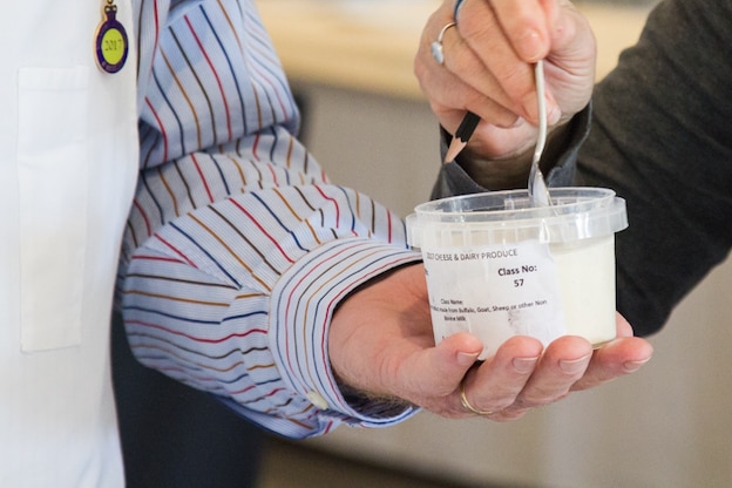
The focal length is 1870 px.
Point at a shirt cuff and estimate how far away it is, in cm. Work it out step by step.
Location: (314, 317)
Edges: (326, 413), (333, 242)
Size in pixels = sqrt((333 - 326)^2 + (413 - 242)^2) = 171 px
True size: about 8.2 cm
Depth = focal length * true size / size in pixels = 1870 * 8.2 / 171 = 89.7 cm
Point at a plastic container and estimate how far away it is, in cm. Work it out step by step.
Location: (520, 263)
Edges: (424, 261), (614, 265)
Size in pixels = sqrt((614 - 424)^2 + (265 - 261)^2) = 190 px
True size: about 8.0 cm
Depth = focal length * true size / size in pixels = 1870 * 8.0 / 190 = 78.7 cm
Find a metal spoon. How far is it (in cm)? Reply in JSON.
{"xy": [542, 116], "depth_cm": 82.0}
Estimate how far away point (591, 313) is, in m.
0.798
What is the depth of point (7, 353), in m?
0.854
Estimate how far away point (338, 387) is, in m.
0.873
